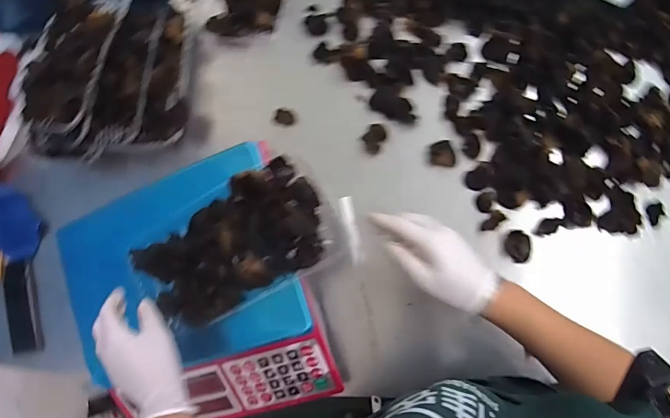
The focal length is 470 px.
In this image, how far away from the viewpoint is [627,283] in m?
0.53

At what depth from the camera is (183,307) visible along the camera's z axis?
18.92 inches

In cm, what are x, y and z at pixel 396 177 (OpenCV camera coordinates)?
(8.0, -4.2, 59.3)

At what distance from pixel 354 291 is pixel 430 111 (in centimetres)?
25.5

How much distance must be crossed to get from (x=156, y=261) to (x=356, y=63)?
0.37 meters

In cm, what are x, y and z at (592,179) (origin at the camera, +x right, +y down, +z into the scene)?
(33.3, -5.2, 53.3)

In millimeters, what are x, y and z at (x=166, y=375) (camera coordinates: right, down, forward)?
(-152, 151, 383)

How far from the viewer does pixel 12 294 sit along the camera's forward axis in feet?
2.11

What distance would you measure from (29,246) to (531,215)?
0.76 m

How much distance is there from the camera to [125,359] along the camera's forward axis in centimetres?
38.4

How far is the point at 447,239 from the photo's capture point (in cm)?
44.0

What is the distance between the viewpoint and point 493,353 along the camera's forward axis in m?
0.54

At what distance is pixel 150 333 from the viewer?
1.317 feet

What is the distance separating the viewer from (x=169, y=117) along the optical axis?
2.034 feet

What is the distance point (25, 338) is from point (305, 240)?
1.778ft

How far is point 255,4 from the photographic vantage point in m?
0.63
